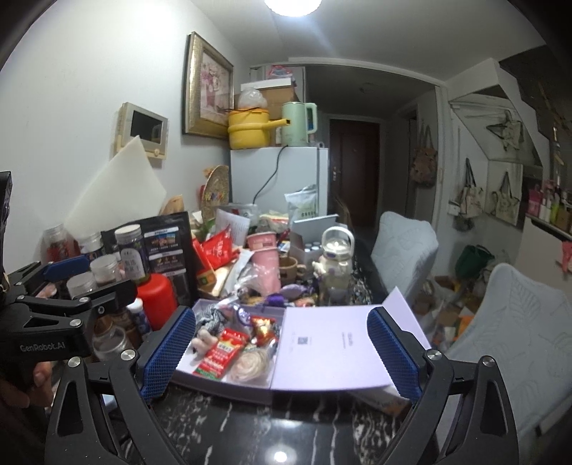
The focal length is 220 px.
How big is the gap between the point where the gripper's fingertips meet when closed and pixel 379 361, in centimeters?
29.4

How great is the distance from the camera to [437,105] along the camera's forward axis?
1.281 meters

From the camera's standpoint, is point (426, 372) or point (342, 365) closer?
point (426, 372)

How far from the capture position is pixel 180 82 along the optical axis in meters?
0.654

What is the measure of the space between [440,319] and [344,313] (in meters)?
1.322

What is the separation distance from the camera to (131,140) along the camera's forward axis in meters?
0.473

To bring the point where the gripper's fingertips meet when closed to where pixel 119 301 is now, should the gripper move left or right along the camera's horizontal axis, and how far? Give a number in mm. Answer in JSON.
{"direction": "left", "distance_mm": 113}

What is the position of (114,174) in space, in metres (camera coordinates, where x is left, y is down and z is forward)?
(0.447, -0.185, 0.442)

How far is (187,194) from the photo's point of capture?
0.870 metres

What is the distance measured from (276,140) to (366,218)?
3.145 meters

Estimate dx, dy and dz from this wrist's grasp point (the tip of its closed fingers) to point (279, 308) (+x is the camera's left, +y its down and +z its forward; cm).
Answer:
(0.7, 11.2, 36.6)

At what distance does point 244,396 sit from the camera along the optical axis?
31.0 centimetres

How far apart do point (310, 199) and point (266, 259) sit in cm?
34.8

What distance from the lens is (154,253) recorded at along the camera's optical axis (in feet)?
1.510

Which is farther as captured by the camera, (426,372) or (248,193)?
(248,193)

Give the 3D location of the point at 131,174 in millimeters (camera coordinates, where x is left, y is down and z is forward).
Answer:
(432, -199, 504)

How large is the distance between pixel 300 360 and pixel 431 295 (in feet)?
5.351

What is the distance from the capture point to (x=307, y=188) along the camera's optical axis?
80.9cm

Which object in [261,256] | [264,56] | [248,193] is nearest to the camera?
[261,256]

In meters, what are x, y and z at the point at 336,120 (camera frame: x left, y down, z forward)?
(-0.973, -2.203, 3.399)

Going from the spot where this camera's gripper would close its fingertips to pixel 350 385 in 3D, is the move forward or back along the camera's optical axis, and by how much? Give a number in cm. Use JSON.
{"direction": "forward", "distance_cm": 14.6}

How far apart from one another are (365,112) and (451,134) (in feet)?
6.671

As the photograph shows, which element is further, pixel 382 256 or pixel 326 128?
pixel 326 128

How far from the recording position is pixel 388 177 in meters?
3.345

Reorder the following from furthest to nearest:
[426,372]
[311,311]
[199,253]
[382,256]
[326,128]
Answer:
[326,128] > [382,256] > [199,253] > [311,311] > [426,372]

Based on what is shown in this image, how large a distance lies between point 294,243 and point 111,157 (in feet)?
2.060

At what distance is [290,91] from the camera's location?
1.064m
